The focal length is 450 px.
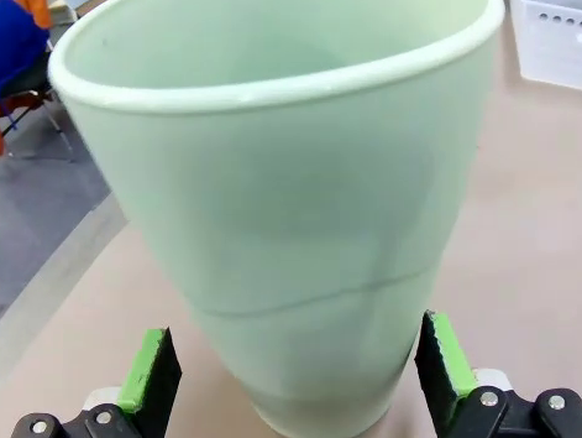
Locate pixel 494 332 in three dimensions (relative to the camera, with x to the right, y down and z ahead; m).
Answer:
(0.097, 0.054, 0.193)

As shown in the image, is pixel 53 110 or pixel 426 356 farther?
pixel 53 110

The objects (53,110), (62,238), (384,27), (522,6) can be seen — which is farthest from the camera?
(53,110)

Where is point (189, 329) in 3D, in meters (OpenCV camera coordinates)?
(-0.050, 0.055, 0.215)

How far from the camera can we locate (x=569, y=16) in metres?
0.284

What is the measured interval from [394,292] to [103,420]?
3.00 inches

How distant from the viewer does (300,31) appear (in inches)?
4.63

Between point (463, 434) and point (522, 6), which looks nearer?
point (463, 434)

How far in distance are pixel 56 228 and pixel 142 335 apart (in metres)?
1.571

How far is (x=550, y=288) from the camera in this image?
204 mm

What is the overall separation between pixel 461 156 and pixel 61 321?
22.8 cm

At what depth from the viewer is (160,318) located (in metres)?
0.221

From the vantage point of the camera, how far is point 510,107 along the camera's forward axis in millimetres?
319

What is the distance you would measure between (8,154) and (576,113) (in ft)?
7.967

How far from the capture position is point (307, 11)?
0.114 m

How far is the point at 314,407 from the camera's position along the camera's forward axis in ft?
0.443

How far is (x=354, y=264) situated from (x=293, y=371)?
0.152ft

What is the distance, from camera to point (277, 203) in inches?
2.70

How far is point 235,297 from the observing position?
0.297 feet

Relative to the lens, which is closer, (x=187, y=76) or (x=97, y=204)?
(x=187, y=76)

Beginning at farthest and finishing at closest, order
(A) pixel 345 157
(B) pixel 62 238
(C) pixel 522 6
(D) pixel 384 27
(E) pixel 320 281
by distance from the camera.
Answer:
(B) pixel 62 238, (C) pixel 522 6, (D) pixel 384 27, (E) pixel 320 281, (A) pixel 345 157

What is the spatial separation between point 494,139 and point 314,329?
25.3 centimetres

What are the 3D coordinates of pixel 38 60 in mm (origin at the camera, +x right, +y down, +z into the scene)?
(-1234, -775, 1861)
